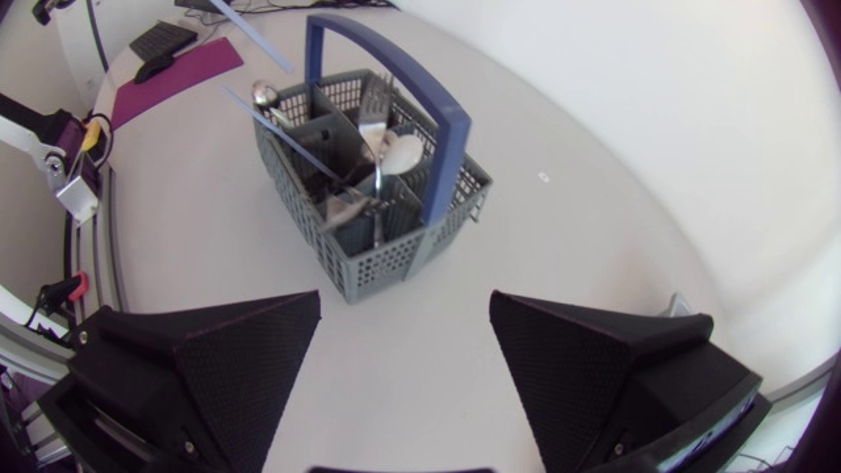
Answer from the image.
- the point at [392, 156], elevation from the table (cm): 13.3
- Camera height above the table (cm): 30.0
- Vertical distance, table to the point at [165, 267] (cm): 0.0
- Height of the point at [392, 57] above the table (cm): 21.4
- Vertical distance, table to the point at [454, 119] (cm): 20.7
